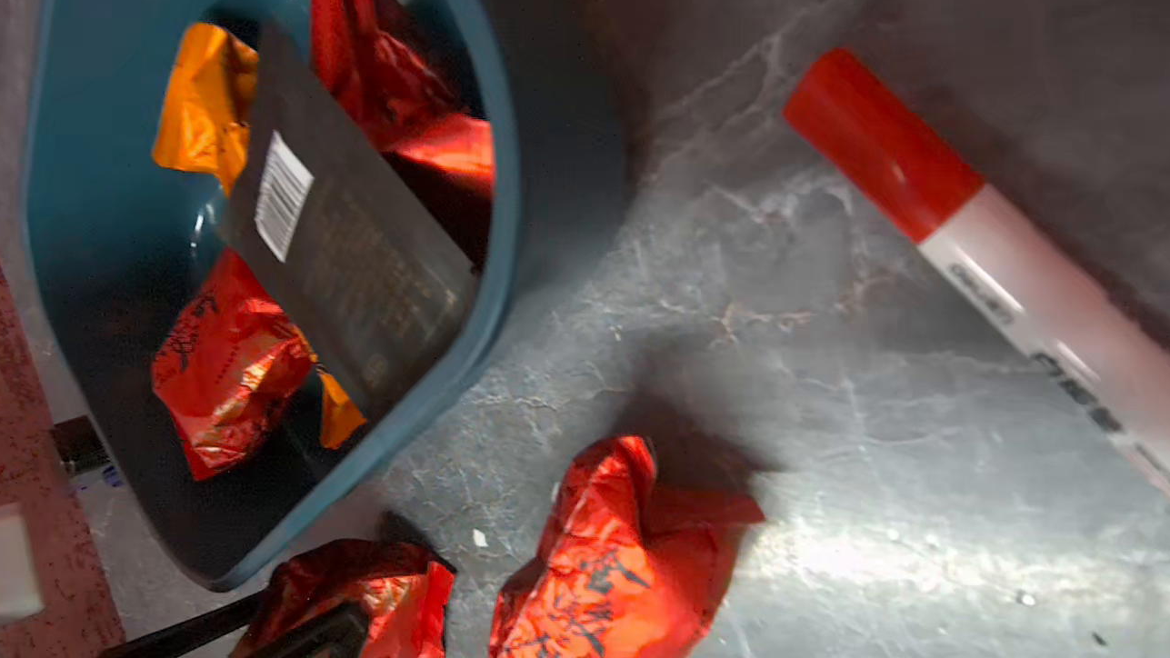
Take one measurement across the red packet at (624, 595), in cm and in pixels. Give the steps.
Actual size ≈ 4.6 cm
Endpoints: (538, 548), (701, 638)
Apparent size = √((701 − 538)² + (638 − 548)²) = 186 px
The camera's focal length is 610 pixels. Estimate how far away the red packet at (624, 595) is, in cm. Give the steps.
Depth = focal length × actual size / apparent size = 610 × 4.6 / 186 = 15.1 cm
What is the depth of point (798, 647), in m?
0.17
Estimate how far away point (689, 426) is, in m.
0.17
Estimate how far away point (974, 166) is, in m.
0.12
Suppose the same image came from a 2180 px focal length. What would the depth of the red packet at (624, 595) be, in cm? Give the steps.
Depth = focal length × actual size / apparent size = 2180 × 4.6 / 186 = 53.9 cm
